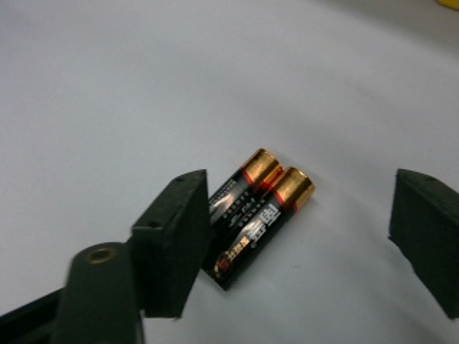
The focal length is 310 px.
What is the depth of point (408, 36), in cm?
16.7
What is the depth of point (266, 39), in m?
0.174
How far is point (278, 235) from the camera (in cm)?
11.8
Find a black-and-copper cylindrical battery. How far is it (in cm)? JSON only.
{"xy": [277, 207], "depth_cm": 11.2}
